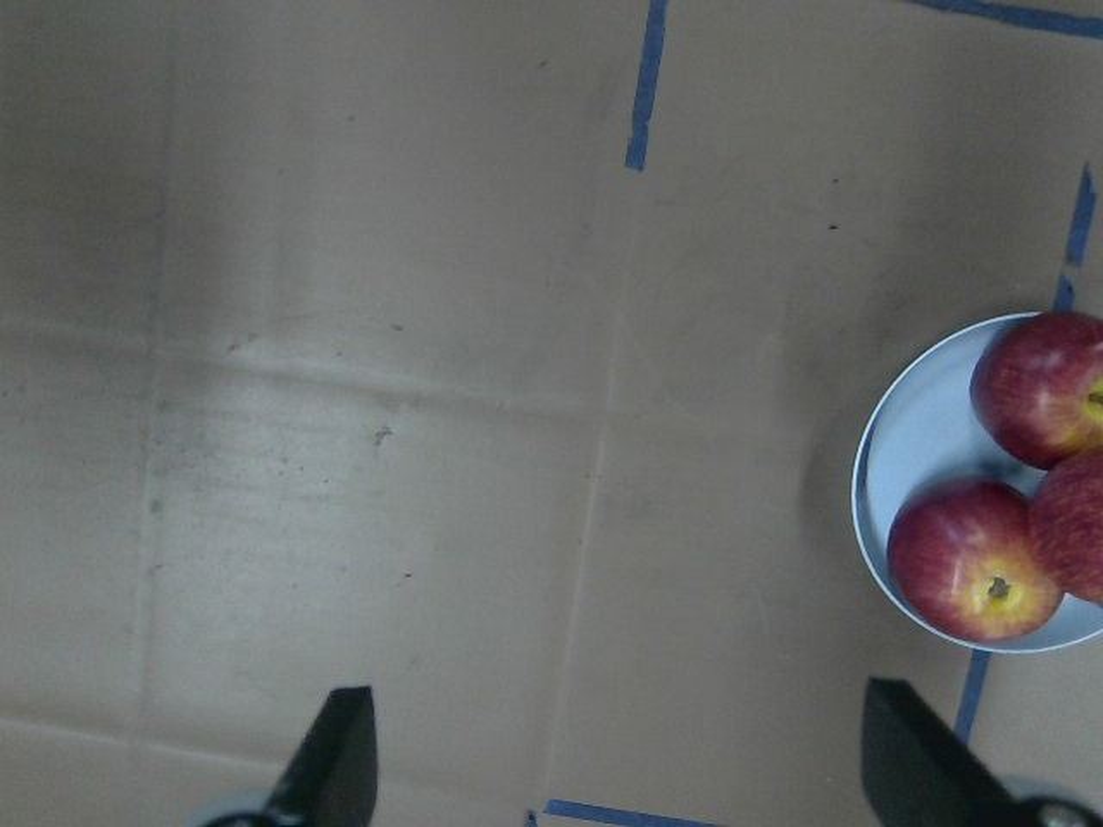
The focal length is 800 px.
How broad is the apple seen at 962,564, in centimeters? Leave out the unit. 6.5
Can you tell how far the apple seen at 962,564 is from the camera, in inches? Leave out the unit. 14.8
